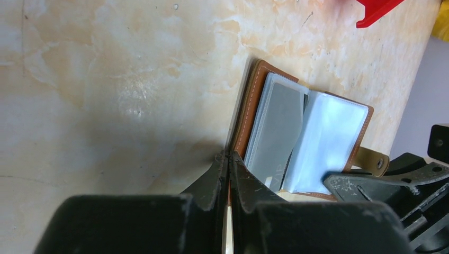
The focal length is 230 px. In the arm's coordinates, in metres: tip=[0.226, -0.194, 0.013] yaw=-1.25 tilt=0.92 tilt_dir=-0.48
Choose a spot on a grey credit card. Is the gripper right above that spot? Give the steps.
Grey credit card: pixel (278, 121)
Spot straight below the gripper: (223, 154)
Error right in the picture ~ 0.045 m
Error up in the picture ~ 0.017 m
Picture right, in the arm's axes = (cos(yaw), sin(yaw)) = (cos(-1.25), sin(-1.25)) = (0.315, -0.949)
Picture up, in the arm's axes = (-sin(yaw), cos(yaw)) = (0.949, 0.315)
Move = error right * picture right + error up * picture up = 0.045 * (0.315, -0.949) + 0.017 * (0.949, 0.315) = (0.030, -0.037) m
Goal = tip + move = (0.226, -0.194) + (0.030, -0.037) = (0.256, -0.231) m
Length of the move = sqrt(0.030**2 + (-0.037)**2) = 0.048 m
Lined up (within 0.02 m)? 0.048 >= 0.02, so no
